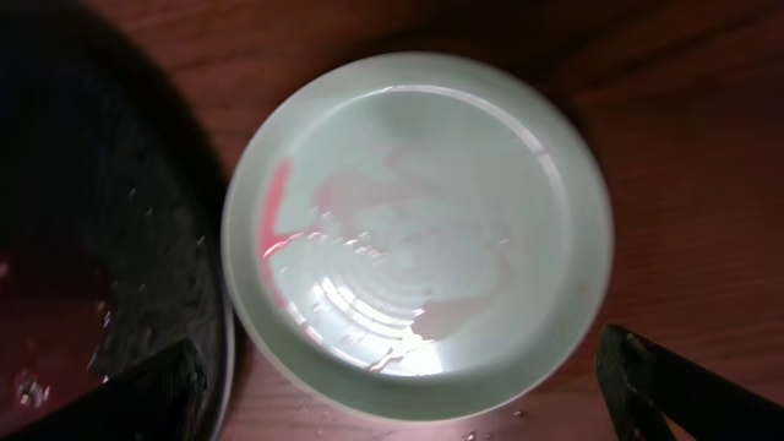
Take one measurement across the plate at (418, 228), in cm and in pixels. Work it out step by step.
True size ~ 19.5 cm
Edge pixels: (223, 236), (610, 236)
Apparent size = 610 - 223 = 387 px
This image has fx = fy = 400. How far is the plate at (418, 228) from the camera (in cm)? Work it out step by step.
Distance = focal length * true size / apparent size = 400 * 19.5 / 387 = 20.2 cm
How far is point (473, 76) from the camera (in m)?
0.192
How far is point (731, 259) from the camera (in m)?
0.207
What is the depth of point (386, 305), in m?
0.225
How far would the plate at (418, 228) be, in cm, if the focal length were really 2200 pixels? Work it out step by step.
Distance = focal length * true size / apparent size = 2200 * 19.5 / 387 = 110.9 cm
